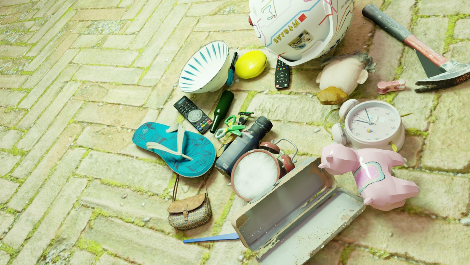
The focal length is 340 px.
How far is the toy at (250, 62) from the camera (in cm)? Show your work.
Edge pixels: (234, 64), (266, 64)
Actual size ~ 8.6 cm
Apparent size = 266 - 234 = 32 px
Depth = focal length * actual size / apparent size = 340 * 8.6 / 32 = 91.4 cm
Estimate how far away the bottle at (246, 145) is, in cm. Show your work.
Edge pixels: (268, 119), (219, 170)
Actual size ~ 16.1 cm
Apparent size = sqrt((268 - 219)**2 + (170 - 119)**2) = 71 px
Depth = focal length * actual size / apparent size = 340 * 16.1 / 71 = 77.1 cm
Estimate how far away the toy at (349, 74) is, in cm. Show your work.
Edge pixels: (318, 100), (366, 53)
Actual size ~ 15.1 cm
Apparent size = sqrt((366 - 318)**2 + (100 - 53)**2) = 67 px
Depth = focal length * actual size / apparent size = 340 * 15.1 / 67 = 76.6 cm
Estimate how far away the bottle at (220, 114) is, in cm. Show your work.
Edge pixels: (230, 90), (211, 133)
Actual size ~ 11.8 cm
Apparent size = sqrt((230 - 211)**2 + (133 - 90)**2) = 47 px
Depth = focal length * actual size / apparent size = 340 * 11.8 / 47 = 85.4 cm
